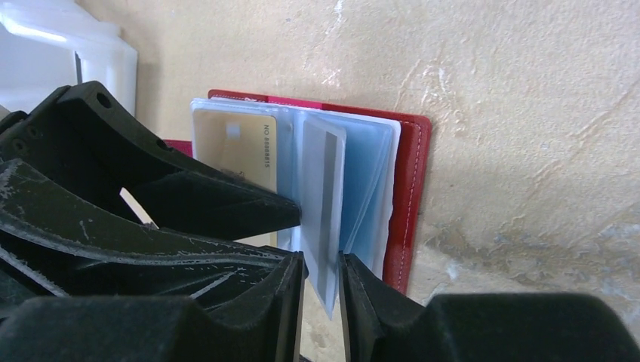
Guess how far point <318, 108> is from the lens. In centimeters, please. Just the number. 17.6
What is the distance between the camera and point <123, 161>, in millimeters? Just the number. 156
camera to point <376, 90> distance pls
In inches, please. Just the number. 6.1
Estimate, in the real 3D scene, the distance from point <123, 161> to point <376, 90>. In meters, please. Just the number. 0.126
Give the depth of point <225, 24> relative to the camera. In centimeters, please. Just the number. 20.8
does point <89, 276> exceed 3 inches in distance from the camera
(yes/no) Yes
